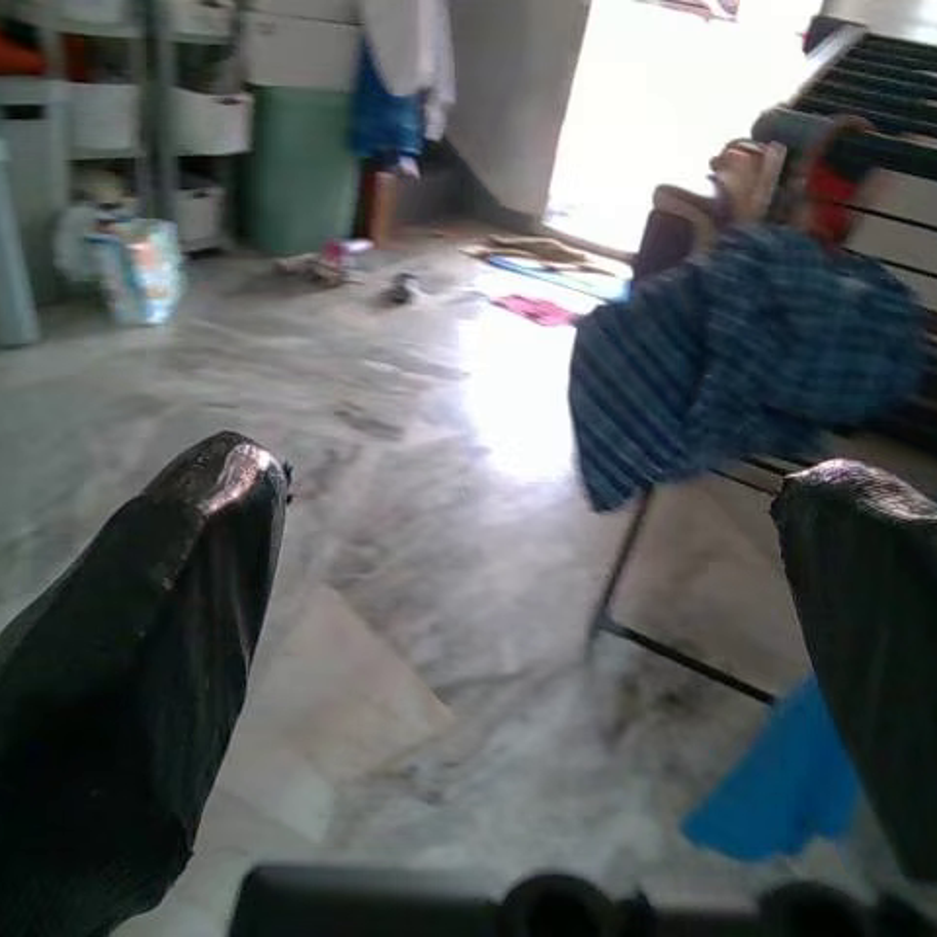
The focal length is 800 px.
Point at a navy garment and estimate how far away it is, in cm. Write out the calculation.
Location: (777, 340)
Edge pixels: (570, 399), (912, 298)
Size in the image = sqrt((912 - 570)^2 + (399 - 298)^2) = 357 px
Physical size ≈ 28.9 cm
Depth = focal length * physical size / size in the image = 800 * 28.9 / 357 = 64.8 cm
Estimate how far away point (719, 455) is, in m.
0.686
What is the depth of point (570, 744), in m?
1.085
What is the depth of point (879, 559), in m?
0.080
